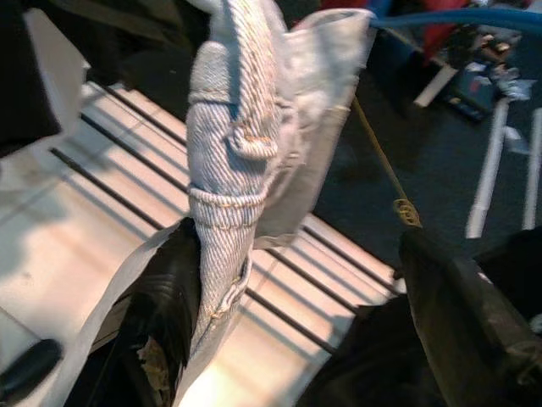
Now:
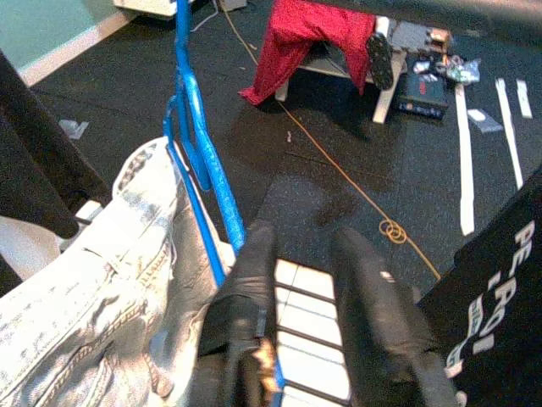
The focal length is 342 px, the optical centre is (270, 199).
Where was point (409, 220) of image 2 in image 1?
[424, 206]
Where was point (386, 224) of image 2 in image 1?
[402, 202]
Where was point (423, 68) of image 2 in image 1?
[478, 69]
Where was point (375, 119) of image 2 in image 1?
[418, 101]
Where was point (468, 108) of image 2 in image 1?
[507, 123]
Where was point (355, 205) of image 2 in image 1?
[378, 175]
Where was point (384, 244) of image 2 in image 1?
[394, 220]
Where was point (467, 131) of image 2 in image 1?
[498, 144]
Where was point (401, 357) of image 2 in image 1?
on the gripper
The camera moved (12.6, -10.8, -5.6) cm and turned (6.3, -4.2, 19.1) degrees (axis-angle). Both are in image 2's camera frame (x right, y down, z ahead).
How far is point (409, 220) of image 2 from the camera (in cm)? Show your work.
Match in image 1: (424, 206)
Lens distortion: small
With the camera's turn undone = (424, 206) rotated by (-6.3, 4.2, -19.1) degrees = (455, 187)
Shift in x = 455 - 409 = 46 px
Pixels from centre = 455 - 270 = 185 px
Depth = (focal length * move right - pixels from centre * move ahead) / shift = (342 * 12.6 - 185 * (-5.6)) / 46 = (4309.2 - (-1036)) / 46 = 5345.2 / 46 = 116.2 cm
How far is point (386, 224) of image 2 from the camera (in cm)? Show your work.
Match in image 1: (402, 202)
Lens distortion: small
With the camera's turn undone = (402, 202) rotated by (-6.3, 4.2, -19.1) degrees = (431, 191)
Shift in x = 431 - 386 = 45 px
Pixels from centre = 431 - 270 = 161 px
Depth = (focal length * move right - pixels from centre * move ahead) / shift = (342 * 12.6 - 161 * (-5.6)) / 45 = (4309.2 - (-901.6)) / 45 = 5210.8 / 45 = 115.8 cm
